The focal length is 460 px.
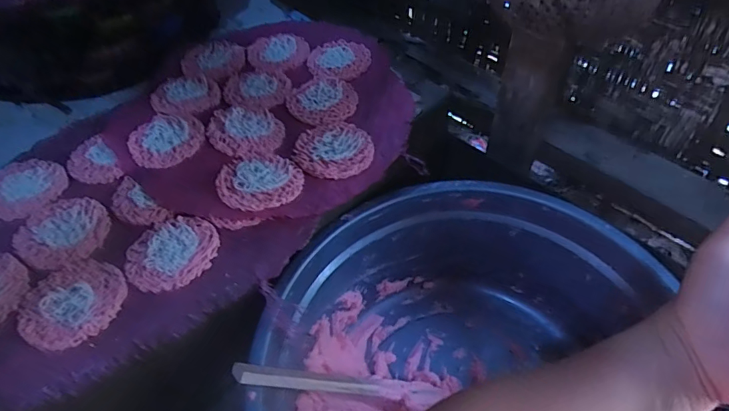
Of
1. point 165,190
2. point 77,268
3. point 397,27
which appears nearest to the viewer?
point 77,268

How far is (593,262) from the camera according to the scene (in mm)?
502

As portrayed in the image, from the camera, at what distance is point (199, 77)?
56.3 centimetres

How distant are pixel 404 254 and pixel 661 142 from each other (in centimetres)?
36.4

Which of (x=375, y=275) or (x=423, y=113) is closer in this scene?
(x=423, y=113)

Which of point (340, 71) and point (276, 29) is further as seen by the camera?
point (276, 29)

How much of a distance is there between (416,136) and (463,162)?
4.38 inches

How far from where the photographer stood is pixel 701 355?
9.91 inches

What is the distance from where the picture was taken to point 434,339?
1.949ft

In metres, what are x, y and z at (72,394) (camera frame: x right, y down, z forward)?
(-0.218, 0.141, 0.341)

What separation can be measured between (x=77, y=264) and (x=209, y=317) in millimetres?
134

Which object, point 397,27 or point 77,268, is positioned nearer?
point 77,268

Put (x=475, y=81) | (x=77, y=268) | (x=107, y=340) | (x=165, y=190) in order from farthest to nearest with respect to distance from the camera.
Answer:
(x=475, y=81), (x=165, y=190), (x=77, y=268), (x=107, y=340)

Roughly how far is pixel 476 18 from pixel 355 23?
0.26 metres

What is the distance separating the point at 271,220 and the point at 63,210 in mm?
198

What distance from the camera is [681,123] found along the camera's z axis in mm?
565

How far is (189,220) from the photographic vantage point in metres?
0.42

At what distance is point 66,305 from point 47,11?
0.32 metres

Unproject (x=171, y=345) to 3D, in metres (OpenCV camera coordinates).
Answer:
(-0.153, 0.111, 0.362)

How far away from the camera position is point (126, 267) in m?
0.39

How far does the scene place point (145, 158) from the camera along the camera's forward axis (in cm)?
47.4

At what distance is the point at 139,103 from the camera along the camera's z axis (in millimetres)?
526

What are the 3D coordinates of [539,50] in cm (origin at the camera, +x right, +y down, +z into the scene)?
(18.2, -16.1, 47.4)
